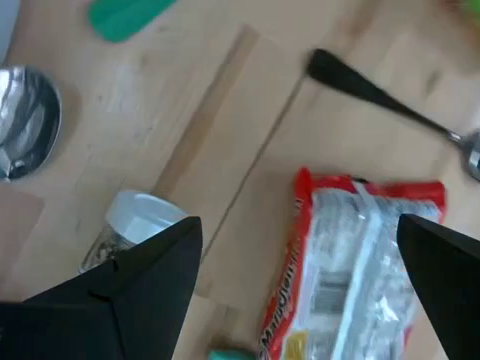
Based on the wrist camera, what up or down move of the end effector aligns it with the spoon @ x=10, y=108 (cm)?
up 3.4 cm
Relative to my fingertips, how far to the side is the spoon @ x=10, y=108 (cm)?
left 13.0 cm
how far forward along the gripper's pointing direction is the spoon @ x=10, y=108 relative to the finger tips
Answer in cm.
about 5.1 cm
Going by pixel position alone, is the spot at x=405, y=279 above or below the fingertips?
below
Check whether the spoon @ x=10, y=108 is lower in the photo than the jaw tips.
no
